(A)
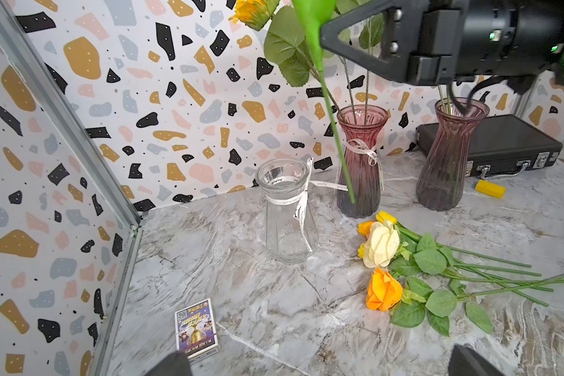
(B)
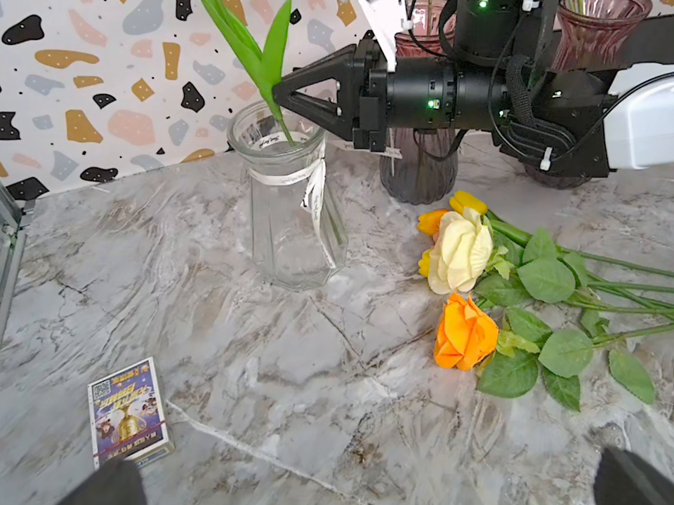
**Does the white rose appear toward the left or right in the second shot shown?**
right

